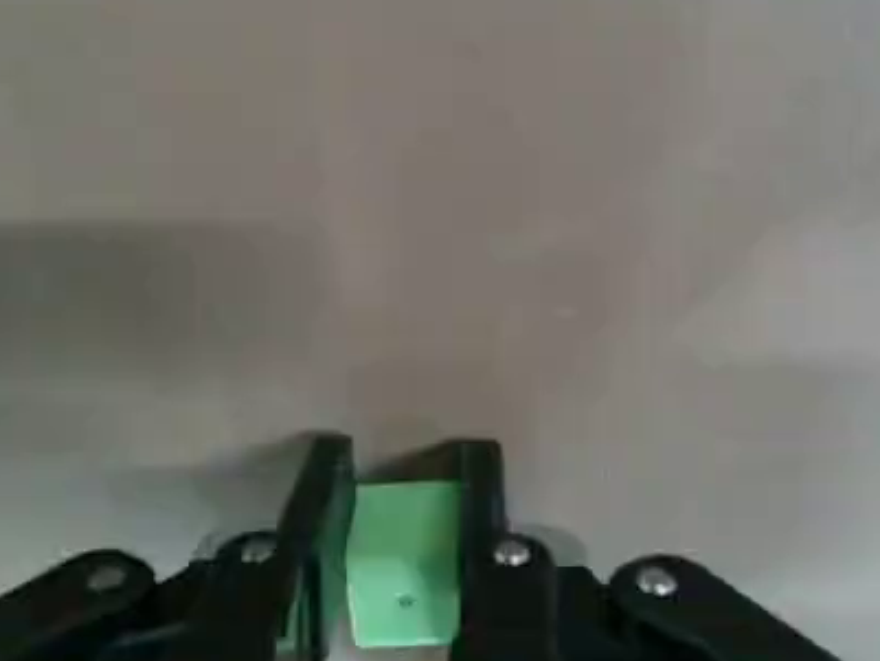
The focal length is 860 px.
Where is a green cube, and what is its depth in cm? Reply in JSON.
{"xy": [404, 583], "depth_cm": 14.0}
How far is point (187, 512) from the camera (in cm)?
15.8
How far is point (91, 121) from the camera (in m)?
0.134
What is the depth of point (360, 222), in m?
0.135
